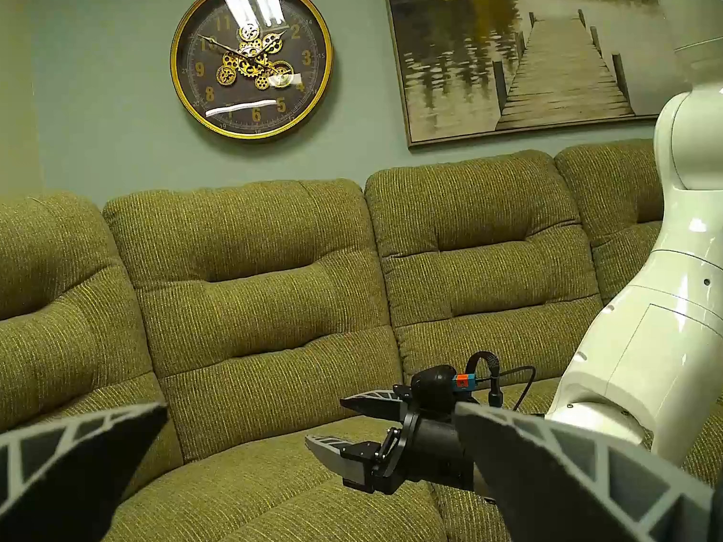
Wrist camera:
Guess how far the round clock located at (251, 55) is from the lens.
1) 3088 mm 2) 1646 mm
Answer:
2
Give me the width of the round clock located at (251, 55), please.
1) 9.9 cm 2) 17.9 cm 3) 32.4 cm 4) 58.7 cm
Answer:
4
